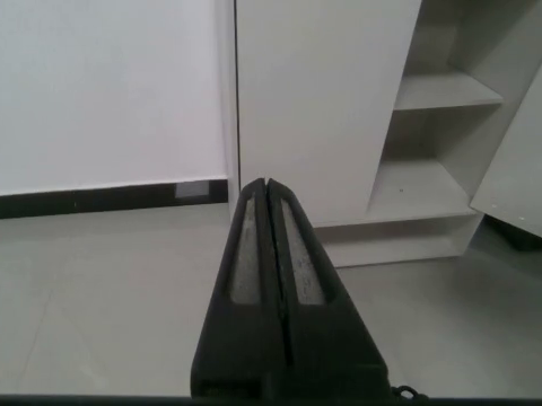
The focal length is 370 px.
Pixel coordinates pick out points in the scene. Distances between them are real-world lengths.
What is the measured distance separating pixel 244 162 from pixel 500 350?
1.906ft

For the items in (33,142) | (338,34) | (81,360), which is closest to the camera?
(338,34)

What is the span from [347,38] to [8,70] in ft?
2.068

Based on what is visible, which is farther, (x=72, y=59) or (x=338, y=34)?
(x=72, y=59)

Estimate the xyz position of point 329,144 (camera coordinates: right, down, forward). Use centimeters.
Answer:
(9.0, -9.2, 59.6)

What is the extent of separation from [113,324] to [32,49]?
545 mm

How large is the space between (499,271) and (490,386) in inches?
11.27

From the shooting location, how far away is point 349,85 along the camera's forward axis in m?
0.540

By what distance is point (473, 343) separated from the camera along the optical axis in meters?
0.709

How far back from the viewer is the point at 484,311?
76.7cm

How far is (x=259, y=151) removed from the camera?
575 millimetres

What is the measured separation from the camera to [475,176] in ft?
2.429

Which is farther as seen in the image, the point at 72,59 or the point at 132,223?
the point at 132,223

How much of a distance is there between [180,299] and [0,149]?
1.686 ft

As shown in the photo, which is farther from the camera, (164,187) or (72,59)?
(164,187)

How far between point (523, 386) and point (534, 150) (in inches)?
15.54

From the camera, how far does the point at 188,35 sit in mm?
692

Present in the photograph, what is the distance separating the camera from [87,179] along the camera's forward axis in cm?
82.6

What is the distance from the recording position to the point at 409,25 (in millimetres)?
506

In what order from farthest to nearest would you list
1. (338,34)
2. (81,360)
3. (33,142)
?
1. (33,142)
2. (81,360)
3. (338,34)

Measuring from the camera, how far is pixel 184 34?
0.691m

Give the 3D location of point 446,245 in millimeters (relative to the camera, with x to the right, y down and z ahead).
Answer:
(396, 97, 873)

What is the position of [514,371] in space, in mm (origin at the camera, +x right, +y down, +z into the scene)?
(423, 295, 674)
